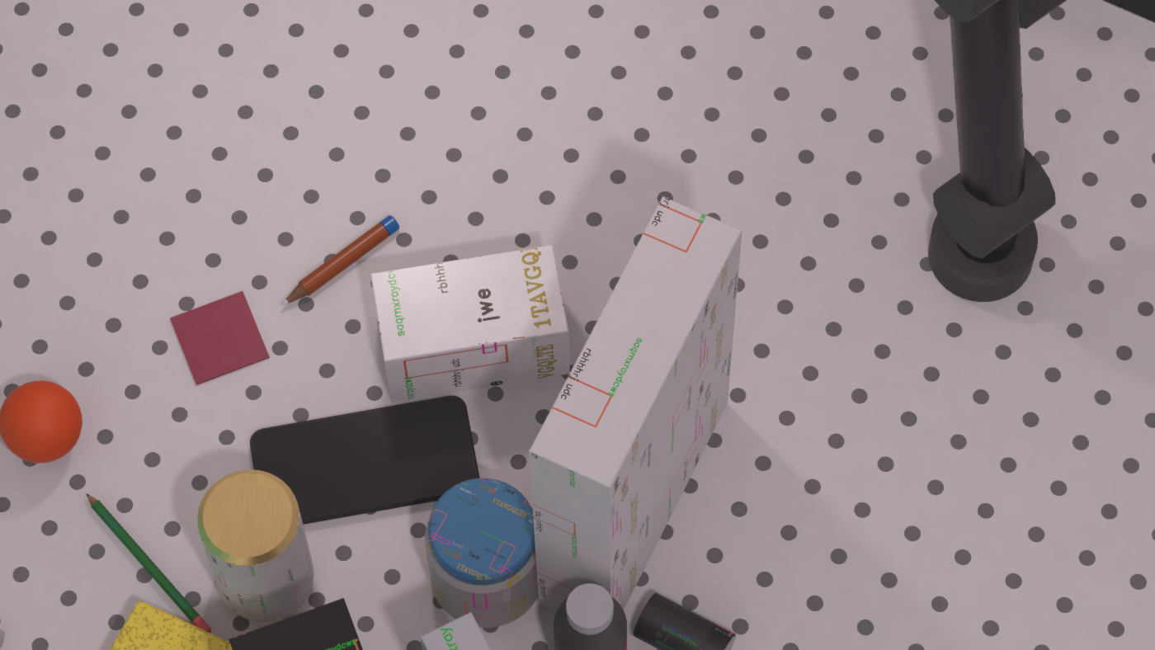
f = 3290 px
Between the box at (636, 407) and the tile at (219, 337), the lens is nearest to the box.
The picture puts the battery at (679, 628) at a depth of 2.18 meters.
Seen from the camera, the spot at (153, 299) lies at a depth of 2.32 meters.
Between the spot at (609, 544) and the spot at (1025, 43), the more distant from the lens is the spot at (1025, 43).
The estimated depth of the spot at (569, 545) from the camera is 2.09 meters.
